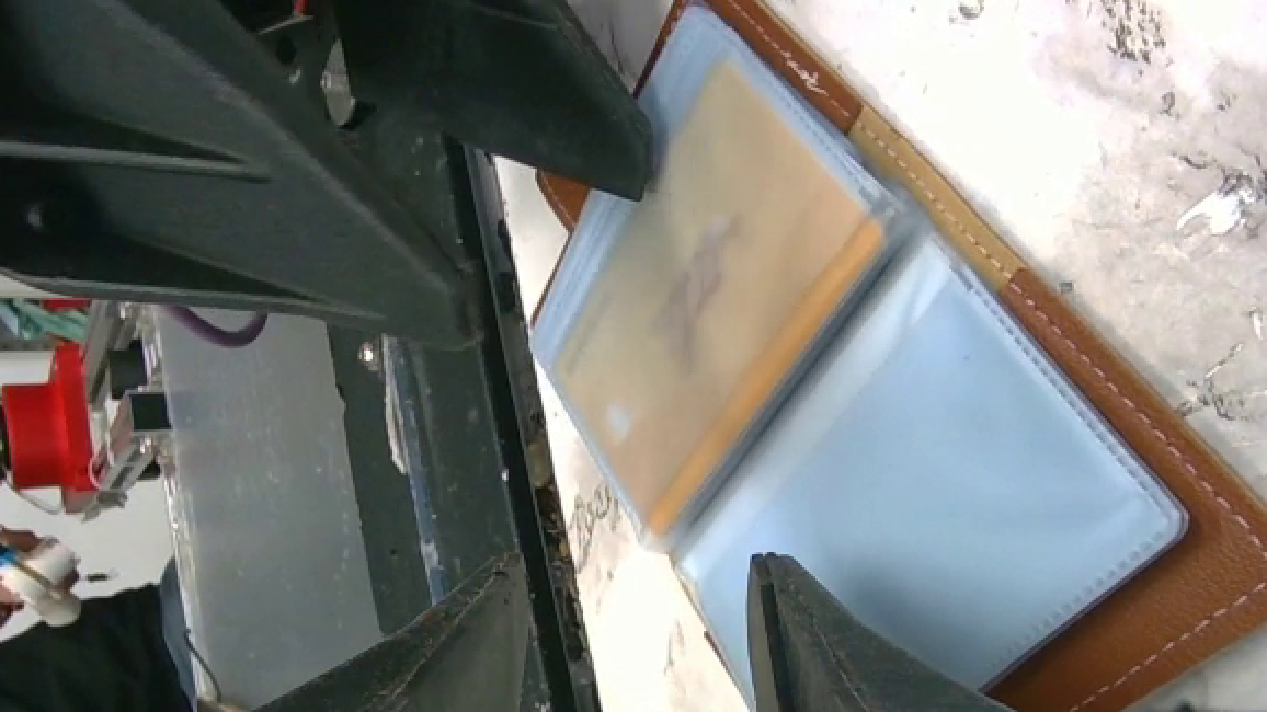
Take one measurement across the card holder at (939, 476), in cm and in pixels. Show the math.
Real span ~ 6.0 cm
Edges: (788, 404), (1017, 660)
Span in the image = sqrt((1017 - 788)**2 + (660 - 404)**2) = 343 px
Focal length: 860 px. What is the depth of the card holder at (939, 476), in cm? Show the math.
Depth = focal length * real span / span in the image = 860 * 6.0 / 343 = 15.0 cm
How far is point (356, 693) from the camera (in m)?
0.087
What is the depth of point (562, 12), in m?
0.164
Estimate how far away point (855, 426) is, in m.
0.151
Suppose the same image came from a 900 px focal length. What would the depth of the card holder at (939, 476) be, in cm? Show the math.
Depth = focal length * real span / span in the image = 900 * 6.0 / 343 = 15.7 cm
